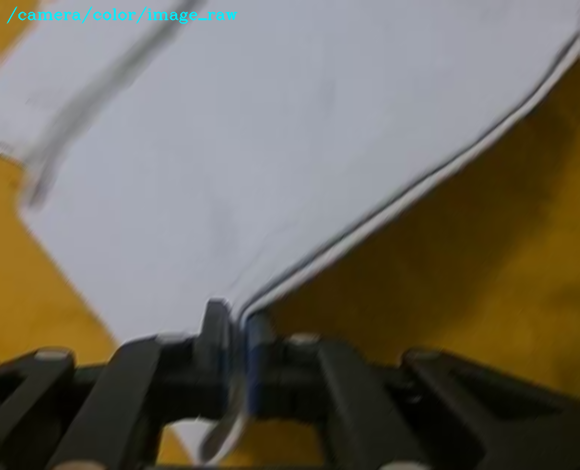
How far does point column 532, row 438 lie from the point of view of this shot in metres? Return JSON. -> {"value_m": 0.068}
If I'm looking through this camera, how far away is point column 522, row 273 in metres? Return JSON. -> {"value_m": 0.204}
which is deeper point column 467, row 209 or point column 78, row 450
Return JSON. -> {"value": "point column 467, row 209"}
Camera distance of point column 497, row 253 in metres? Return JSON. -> {"value_m": 0.212}
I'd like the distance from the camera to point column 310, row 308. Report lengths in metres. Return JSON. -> {"value_m": 0.219}
